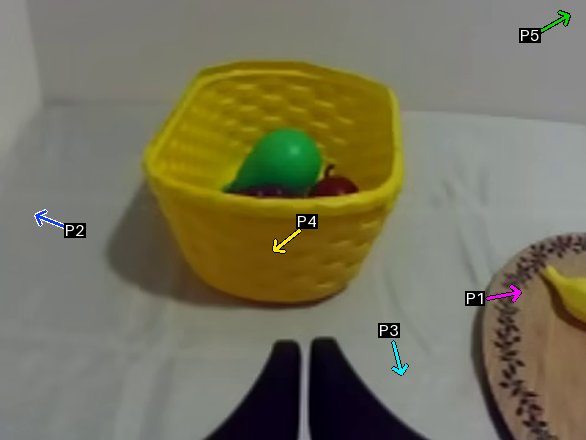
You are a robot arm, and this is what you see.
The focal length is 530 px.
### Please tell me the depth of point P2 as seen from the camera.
481 mm.

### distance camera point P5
593 mm.

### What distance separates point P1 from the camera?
405 mm.

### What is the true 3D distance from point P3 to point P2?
371 mm.

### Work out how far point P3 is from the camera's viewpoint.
356 mm.

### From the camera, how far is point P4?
352 mm.

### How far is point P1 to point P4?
209 mm.

